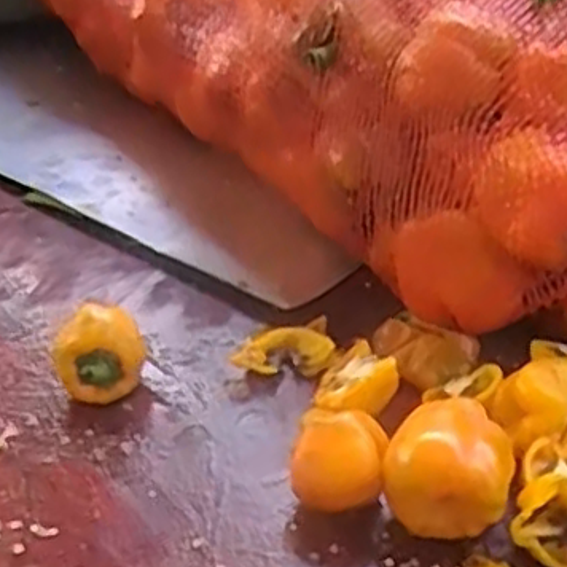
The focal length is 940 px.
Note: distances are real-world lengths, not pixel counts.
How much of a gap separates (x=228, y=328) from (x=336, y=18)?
224mm

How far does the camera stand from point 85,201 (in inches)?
31.98

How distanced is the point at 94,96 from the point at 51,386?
418 millimetres

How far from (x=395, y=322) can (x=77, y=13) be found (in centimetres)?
47.2

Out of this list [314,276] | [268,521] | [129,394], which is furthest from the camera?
[314,276]

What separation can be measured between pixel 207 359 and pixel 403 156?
189mm

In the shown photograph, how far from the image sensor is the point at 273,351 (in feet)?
2.093

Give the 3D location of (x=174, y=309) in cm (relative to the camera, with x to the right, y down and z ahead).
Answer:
(-8.1, 2.0, 70.1)

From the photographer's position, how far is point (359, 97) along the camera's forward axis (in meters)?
0.649

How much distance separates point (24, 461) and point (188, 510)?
0.110 metres

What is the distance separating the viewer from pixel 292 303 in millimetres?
697

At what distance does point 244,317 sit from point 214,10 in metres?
0.259

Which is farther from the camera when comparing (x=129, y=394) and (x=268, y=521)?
(x=129, y=394)

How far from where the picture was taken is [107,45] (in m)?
0.910

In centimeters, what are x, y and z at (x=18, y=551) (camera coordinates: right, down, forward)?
(-14.8, 15.0, 51.3)

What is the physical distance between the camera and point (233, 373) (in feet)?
2.089

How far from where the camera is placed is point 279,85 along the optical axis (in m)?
0.706

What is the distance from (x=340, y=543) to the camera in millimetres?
513

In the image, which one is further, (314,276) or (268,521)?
(314,276)

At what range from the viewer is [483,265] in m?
0.602

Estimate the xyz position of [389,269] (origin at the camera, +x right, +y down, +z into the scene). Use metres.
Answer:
(0.073, -0.008, 0.653)

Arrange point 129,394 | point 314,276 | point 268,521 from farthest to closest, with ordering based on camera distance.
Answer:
point 314,276 > point 129,394 > point 268,521
